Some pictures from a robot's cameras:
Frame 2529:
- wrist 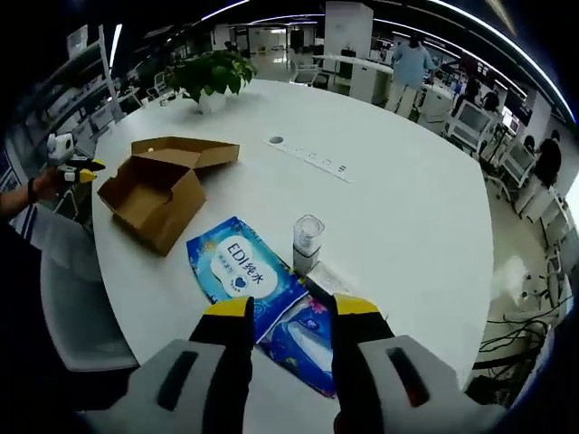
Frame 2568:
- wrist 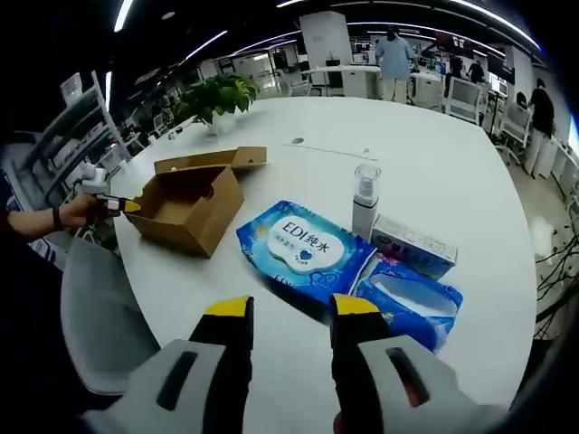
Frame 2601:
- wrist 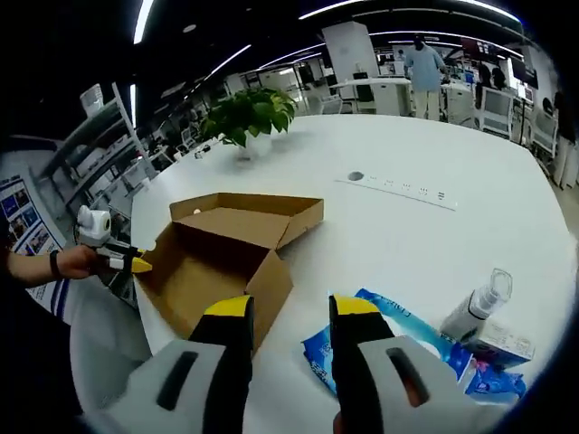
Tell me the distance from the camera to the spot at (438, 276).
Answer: approx. 200 millimetres
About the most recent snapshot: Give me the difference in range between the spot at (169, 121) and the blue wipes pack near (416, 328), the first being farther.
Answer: approx. 4381 millimetres
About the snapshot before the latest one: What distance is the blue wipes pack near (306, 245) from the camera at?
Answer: approx. 243 millimetres
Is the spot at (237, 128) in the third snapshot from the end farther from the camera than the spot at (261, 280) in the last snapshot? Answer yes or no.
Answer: yes
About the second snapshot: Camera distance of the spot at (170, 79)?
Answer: approx. 3945 millimetres
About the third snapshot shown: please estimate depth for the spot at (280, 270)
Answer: approx. 237 millimetres
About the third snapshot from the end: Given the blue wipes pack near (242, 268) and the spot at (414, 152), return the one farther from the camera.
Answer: the spot at (414, 152)
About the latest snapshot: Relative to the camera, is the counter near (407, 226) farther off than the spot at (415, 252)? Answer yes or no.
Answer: yes
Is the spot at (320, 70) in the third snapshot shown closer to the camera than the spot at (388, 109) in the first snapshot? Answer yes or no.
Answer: no
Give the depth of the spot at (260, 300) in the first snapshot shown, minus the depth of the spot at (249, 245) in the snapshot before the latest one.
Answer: -38 millimetres
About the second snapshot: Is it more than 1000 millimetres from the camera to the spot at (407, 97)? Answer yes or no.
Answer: yes
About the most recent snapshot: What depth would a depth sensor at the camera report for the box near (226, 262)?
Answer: approx. 338 millimetres
